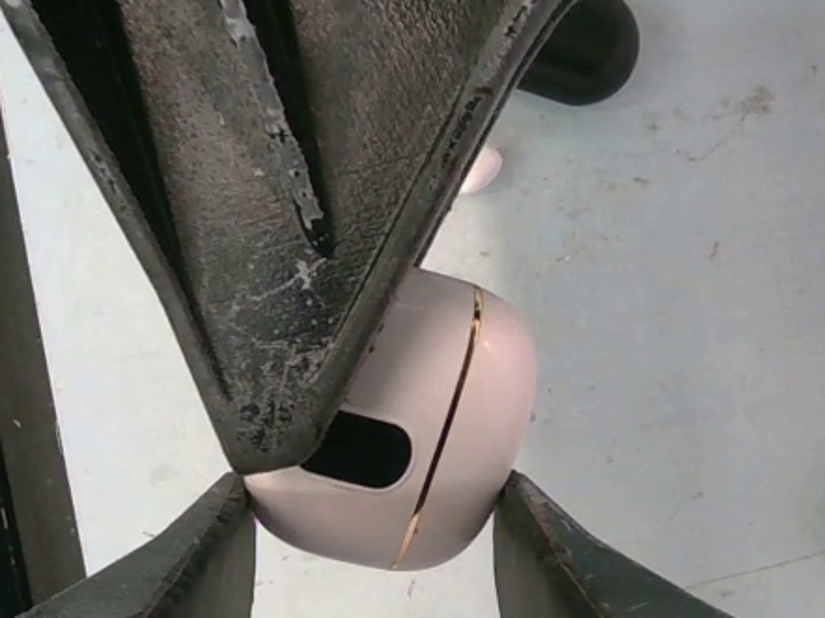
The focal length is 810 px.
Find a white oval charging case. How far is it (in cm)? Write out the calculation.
Position in the image: (385, 503)
Opposite edges: (322, 555), (517, 312)
Apparent size = sqrt((517 - 322)**2 + (555 - 312)**2) = 312 px
Real size ~ 5.1 cm
Depth = focal length * real size / apparent size = 810 * 5.1 / 312 = 13.2 cm
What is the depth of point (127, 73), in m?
0.10
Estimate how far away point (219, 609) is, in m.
0.11
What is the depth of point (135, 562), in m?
0.10
